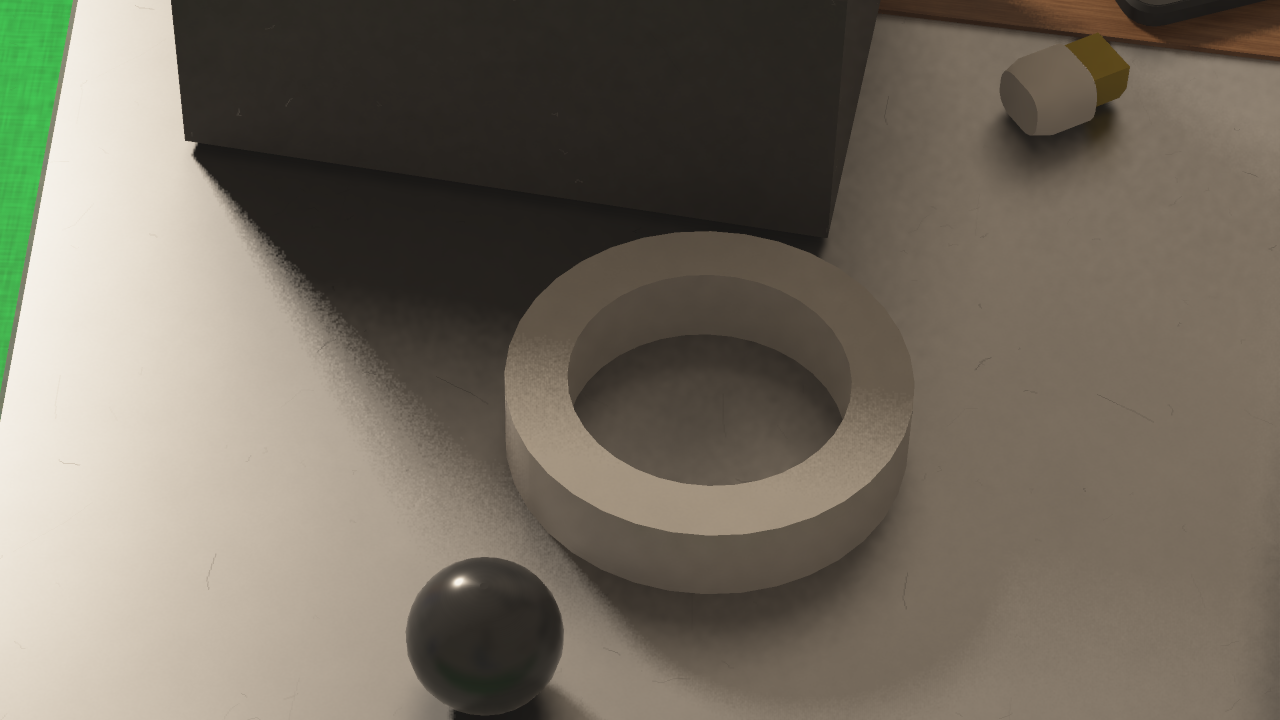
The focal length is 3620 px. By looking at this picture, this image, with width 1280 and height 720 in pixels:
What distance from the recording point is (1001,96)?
107.0 cm

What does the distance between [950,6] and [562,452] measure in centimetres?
23.3

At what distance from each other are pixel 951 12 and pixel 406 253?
0.628ft

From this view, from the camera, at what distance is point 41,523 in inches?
37.75

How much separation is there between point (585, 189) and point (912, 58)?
0.386 ft

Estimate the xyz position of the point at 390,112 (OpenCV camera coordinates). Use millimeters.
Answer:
(-71, -70, 1029)

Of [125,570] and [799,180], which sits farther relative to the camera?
[799,180]

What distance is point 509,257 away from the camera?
102.9 cm

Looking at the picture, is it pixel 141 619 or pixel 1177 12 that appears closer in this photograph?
pixel 141 619

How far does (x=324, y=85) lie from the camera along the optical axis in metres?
1.027

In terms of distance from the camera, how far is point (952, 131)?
106.7 centimetres

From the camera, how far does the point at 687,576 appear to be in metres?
0.943

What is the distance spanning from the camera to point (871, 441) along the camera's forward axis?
3.125 feet

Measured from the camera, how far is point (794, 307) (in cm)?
98.9

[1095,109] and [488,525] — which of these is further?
[1095,109]

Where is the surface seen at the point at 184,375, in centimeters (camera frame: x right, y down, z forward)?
(-12.5, 0.4, 99.6)

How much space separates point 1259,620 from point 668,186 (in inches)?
8.31
